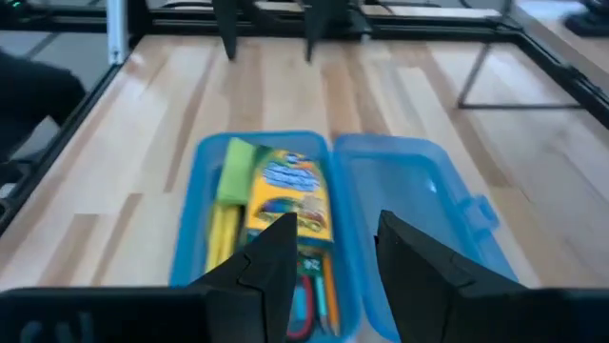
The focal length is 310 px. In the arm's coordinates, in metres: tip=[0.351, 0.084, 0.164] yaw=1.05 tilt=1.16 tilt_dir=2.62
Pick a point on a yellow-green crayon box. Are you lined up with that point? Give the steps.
Yellow-green crayon box: at (288, 182)
Spot straight below the gripper: below the image
Error right in the image ≈ -0.027 m
Error up in the image ≈ 0.127 m
Image right, in the arm's axes = (cos(yaw), sin(yaw)) = (cos(1.05), sin(1.05)) = (0.498, 0.867)
Image up, in the arm's axes = (-sin(yaw), cos(yaw)) = (-0.867, 0.498)
Move = error right × image right + error up × image up = -0.027 × (0.498, 0.867) + 0.127 × (-0.867, 0.498) = (-0.124, 0.040) m
Goal = tip + move = (0.351, 0.084) + (-0.124, 0.040) = (0.227, 0.124) m
Distance to move = √((-0.124)² + 0.040²) = 0.130 m
Lined up (within 0.02 m)? 0.130 ≥ 0.02, so no
